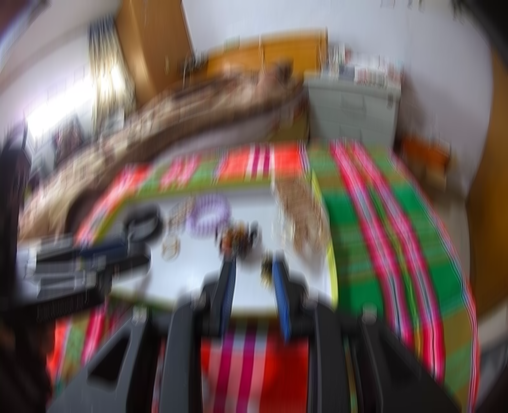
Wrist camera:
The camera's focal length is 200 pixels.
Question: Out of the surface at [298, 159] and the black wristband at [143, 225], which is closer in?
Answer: The black wristband at [143, 225]

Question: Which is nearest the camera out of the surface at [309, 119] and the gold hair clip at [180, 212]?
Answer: The gold hair clip at [180, 212]

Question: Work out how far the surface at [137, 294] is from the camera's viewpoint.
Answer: 16.6 cm

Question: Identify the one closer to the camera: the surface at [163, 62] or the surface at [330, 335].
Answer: The surface at [330, 335]

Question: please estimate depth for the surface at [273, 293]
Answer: 15.3 cm

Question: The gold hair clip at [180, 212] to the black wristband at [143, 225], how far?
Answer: 6.6 cm

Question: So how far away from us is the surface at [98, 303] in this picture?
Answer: 7.7 cm

